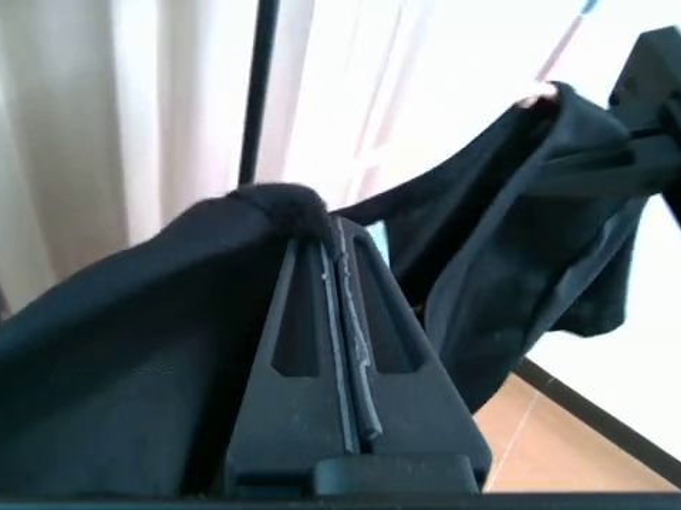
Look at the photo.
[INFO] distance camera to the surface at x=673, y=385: 1.31 metres
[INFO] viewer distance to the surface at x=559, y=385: 1.53 metres
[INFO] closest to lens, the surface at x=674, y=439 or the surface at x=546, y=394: the surface at x=674, y=439
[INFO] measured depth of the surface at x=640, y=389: 1.37 metres
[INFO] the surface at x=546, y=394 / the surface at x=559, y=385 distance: 0.06 metres
